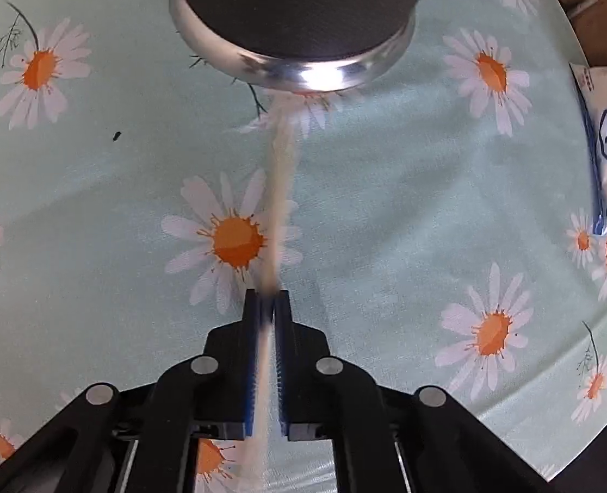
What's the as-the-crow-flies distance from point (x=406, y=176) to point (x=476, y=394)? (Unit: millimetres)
120

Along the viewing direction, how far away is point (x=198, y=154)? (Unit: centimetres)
12.3

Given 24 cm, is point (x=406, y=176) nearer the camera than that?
yes

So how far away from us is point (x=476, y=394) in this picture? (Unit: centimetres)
14.9

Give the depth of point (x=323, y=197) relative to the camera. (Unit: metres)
0.131

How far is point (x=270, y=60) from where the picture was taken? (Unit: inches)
4.6

